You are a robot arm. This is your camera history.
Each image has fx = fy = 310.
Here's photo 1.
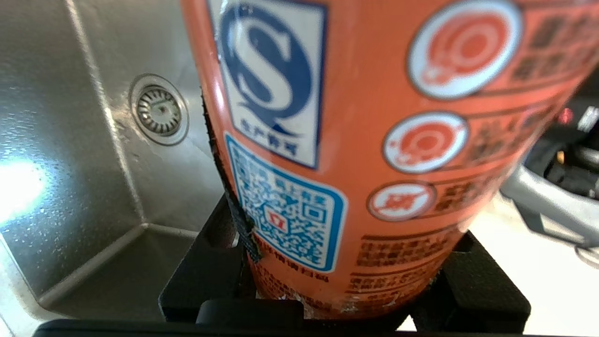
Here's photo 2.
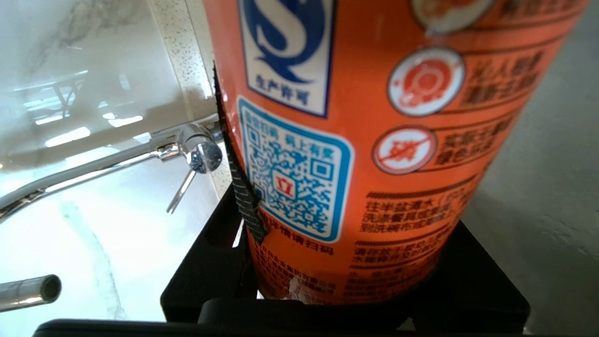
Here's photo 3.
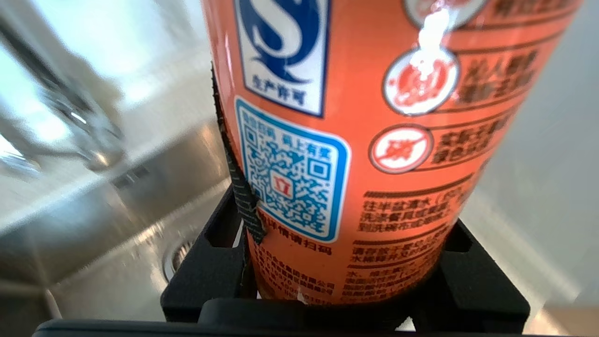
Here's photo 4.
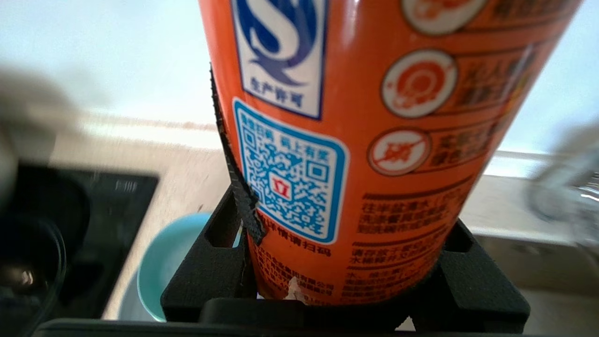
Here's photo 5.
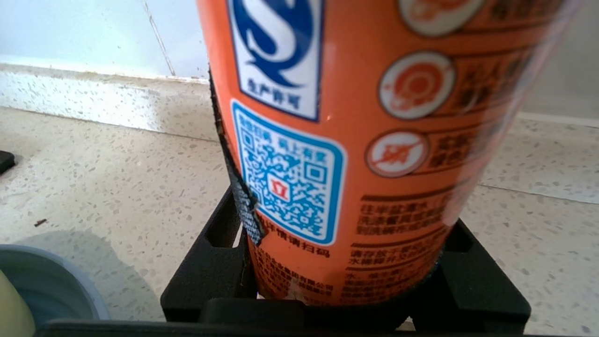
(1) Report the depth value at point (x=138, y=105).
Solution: 0.239 m
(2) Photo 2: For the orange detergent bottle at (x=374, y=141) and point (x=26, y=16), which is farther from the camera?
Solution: point (x=26, y=16)
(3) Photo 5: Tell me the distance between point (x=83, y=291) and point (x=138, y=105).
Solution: 0.154 m
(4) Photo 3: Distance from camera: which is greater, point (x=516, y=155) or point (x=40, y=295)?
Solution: point (x=40, y=295)
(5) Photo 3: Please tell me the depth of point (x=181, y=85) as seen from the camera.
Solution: 0.520 m
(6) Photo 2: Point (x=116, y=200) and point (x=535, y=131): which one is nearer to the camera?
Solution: point (x=535, y=131)
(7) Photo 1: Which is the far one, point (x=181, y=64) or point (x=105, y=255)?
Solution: point (x=105, y=255)
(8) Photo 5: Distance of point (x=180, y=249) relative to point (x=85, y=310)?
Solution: 0.050 m
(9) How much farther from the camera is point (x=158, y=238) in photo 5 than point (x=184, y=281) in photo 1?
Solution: 0.107 m
